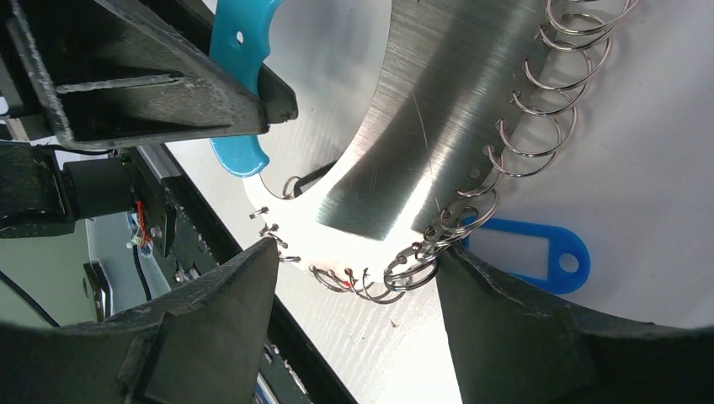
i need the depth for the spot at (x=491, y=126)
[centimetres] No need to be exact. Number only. 12
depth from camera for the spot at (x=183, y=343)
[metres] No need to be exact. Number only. 0.07
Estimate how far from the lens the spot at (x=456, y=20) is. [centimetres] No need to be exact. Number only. 12
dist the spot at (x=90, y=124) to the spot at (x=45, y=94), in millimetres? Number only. 16
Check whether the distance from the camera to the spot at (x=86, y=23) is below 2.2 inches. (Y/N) N
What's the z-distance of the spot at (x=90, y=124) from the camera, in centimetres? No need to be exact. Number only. 14
